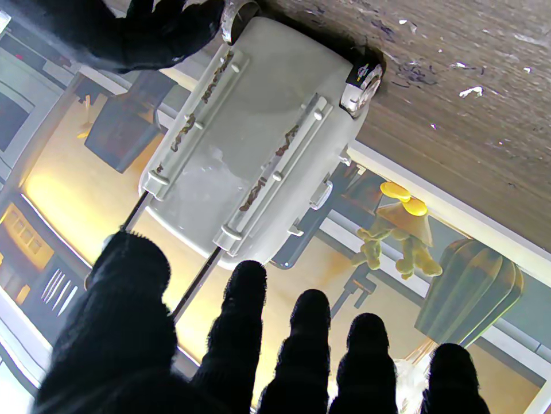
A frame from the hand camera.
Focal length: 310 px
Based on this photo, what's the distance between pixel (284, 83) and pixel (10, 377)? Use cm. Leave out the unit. 90.2
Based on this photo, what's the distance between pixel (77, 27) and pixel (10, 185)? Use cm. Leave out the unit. 88.9
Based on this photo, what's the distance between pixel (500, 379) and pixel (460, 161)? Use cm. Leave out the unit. 37.4
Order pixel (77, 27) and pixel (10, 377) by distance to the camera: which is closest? pixel (77, 27)
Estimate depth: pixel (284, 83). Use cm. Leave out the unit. 35.8
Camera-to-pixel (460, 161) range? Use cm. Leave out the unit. 41.6
